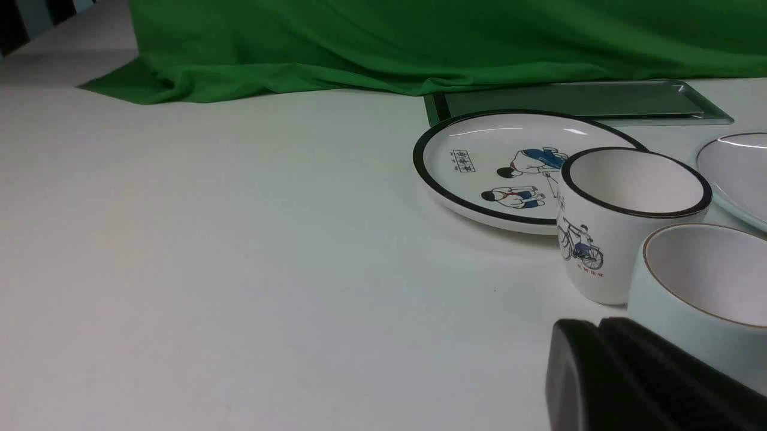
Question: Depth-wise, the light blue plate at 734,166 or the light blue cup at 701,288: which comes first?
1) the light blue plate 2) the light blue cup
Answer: 2

